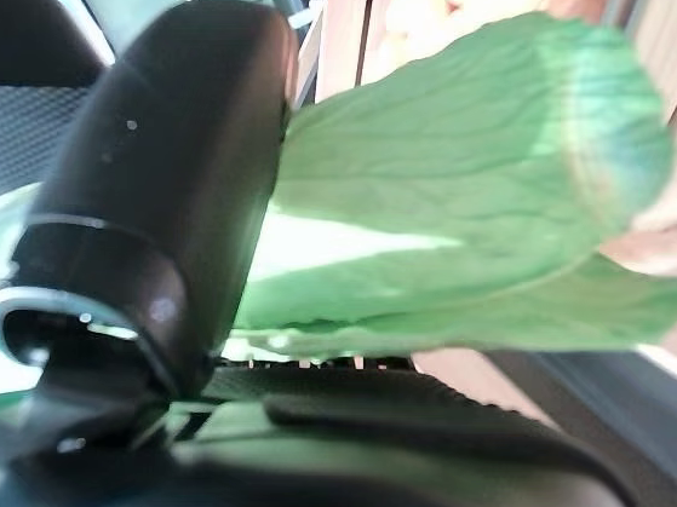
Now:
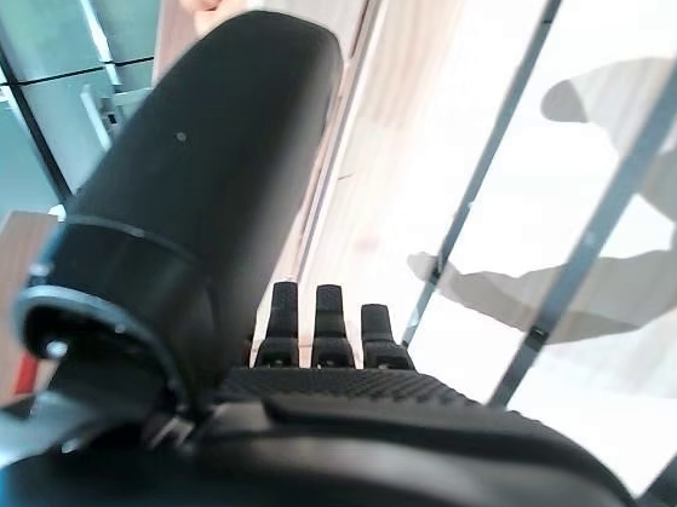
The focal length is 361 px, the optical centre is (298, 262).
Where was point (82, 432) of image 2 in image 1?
on the gripper
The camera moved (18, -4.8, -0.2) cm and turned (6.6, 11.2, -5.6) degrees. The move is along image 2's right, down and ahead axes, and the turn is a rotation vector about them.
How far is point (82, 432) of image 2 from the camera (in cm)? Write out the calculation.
Match in image 1: it moves with the camera, so can't triangulate
Estimated depth ≈ 4.8 cm
